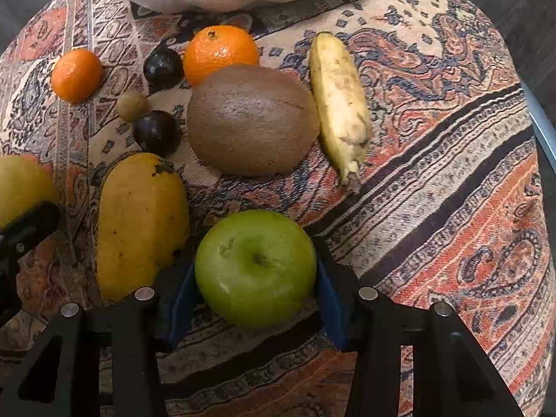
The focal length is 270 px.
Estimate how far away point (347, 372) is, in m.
0.10
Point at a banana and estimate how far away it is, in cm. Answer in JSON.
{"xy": [339, 101], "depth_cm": 12.7}
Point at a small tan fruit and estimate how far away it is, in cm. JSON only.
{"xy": [132, 106], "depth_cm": 15.2}
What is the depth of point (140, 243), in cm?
10.3
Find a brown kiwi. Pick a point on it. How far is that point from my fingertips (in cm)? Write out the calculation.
Where the fingertips would meet: pixel (257, 245), depth: about 12.9 cm
Brown kiwi: pixel (252, 121), depth: about 10.8 cm
Forward = object depth - fingertip depth = 10.8 - 12.9 = -2.1 cm
Right of the fingertips: about -0.3 cm
Down from the fingertips: about -5.8 cm
Distance = sqrt(forward^2 + right^2 + down^2) = sqrt((-2.1)^2 + (-0.3)^2 + (-5.8)^2) = 6.2 cm
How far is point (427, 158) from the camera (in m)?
0.13
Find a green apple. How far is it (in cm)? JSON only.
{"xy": [256, 267], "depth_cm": 8.5}
